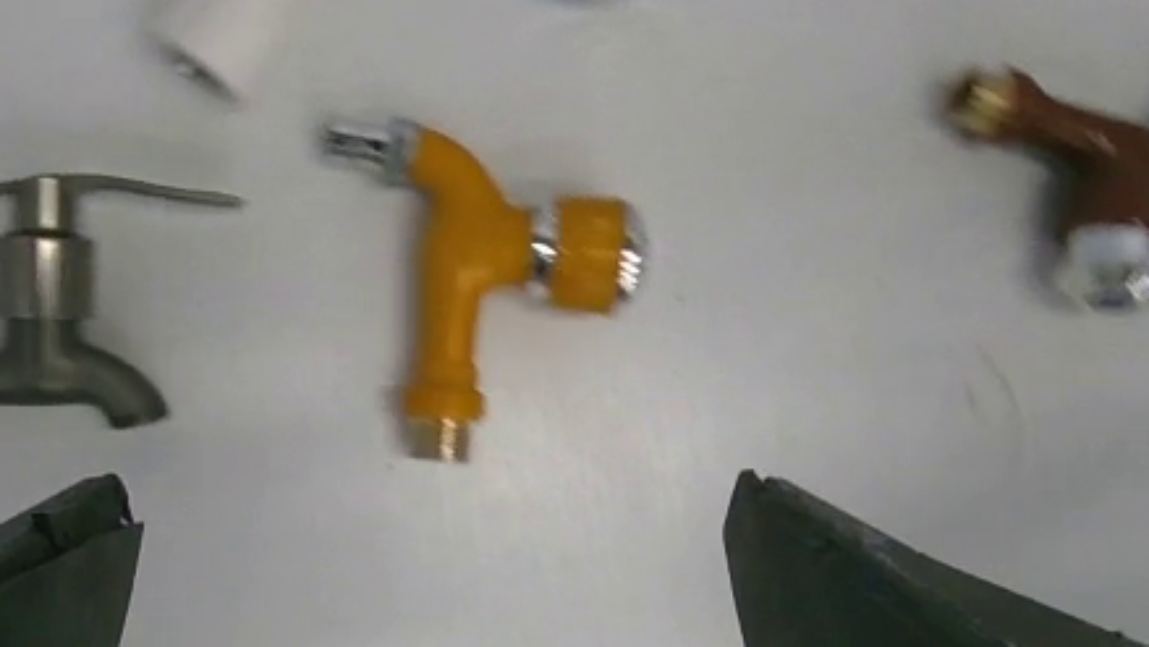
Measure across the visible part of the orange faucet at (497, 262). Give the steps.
Real span ≈ 7.2 cm
Edges: (419, 285), (638, 223)
Span in the image = sqrt((638 - 419)^2 + (285 - 223)^2) = 228 px
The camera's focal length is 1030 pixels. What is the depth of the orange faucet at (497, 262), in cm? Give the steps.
Depth = focal length * real span / span in the image = 1030 * 7.2 / 228 = 32.5 cm
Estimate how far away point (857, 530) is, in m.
0.118
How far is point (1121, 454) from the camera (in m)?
0.391
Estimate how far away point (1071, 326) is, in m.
0.390
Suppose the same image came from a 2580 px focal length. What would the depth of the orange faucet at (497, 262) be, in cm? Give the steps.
Depth = focal length * real span / span in the image = 2580 * 7.2 / 228 = 81.5 cm
